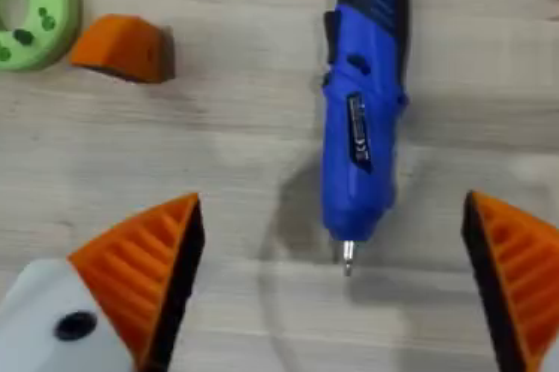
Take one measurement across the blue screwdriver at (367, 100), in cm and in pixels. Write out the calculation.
Actual size ≈ 5.3 cm
Endpoints: (326, 99), (406, 101)
Size in the image = √((406 - 326)² + (101 - 99)²) = 80 px
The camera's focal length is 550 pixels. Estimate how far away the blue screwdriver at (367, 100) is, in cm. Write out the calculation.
Distance from the camera = focal length × actual size / size in the image = 550 × 5.3 / 80 = 36.4 cm
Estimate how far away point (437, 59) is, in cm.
37.9
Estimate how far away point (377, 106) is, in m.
0.34
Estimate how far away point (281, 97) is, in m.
0.39
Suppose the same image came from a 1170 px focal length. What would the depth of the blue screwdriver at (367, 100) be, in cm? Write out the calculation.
Distance from the camera = focal length × actual size / size in the image = 1170 × 5.3 / 80 = 77.5 cm
